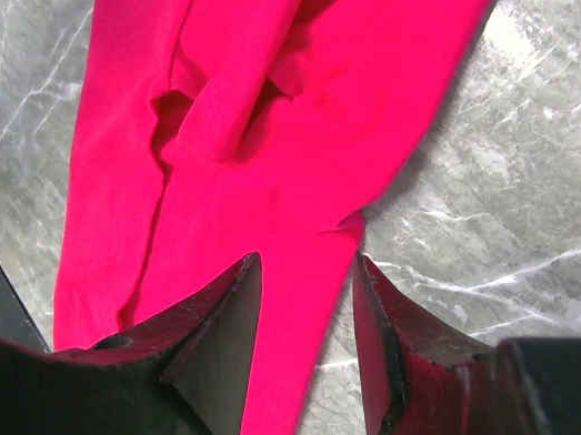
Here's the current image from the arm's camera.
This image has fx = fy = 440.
Prompt: depth from camera for the crimson cloth located at <289, 90>
(a) 0.215 m
(b) 0.433 m
(c) 0.870 m
Response: a

Prompt: depth from camera for the spot at pixel <30, 182>
(a) 0.106 m
(b) 0.214 m
(c) 0.431 m
(d) 0.052 m
Response: c

Prompt: depth from camera for the spot at pixel <437, 91>
(a) 0.185 m
(b) 0.347 m
(c) 0.650 m
(d) 0.099 m
Response: a

Prompt: depth from camera for the spot at pixel <399, 152>
(a) 0.282 m
(b) 0.592 m
(c) 0.408 m
(d) 0.195 m
Response: d

